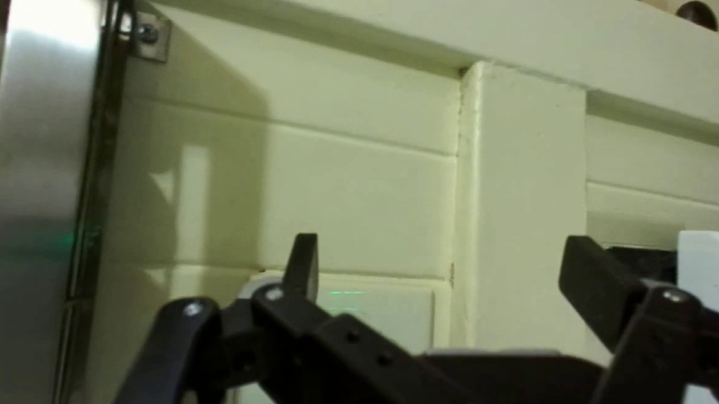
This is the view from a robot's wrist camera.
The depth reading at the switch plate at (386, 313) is 27.2 centimetres.
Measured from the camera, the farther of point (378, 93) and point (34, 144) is point (378, 93).
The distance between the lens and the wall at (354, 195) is 27.4 centimetres.
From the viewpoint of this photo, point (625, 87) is 35.4 centimetres away.
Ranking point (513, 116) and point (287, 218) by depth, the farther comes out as point (513, 116).
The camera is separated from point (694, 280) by 32.7 centimetres.
